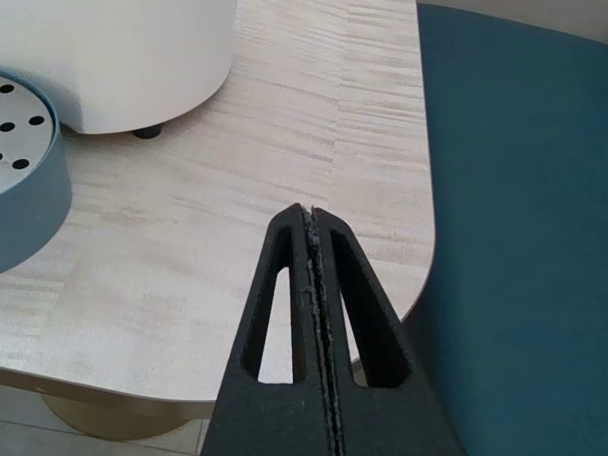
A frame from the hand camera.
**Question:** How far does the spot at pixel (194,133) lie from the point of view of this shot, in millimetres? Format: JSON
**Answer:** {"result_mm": 352}

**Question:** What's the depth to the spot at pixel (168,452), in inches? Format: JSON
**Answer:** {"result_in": 37}

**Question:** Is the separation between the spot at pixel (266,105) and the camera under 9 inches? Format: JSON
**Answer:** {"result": false}

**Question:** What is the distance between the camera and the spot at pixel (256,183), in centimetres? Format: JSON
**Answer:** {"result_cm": 33}

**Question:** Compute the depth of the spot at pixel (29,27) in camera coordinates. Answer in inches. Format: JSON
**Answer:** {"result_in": 10}

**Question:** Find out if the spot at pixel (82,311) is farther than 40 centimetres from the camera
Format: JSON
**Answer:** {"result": false}

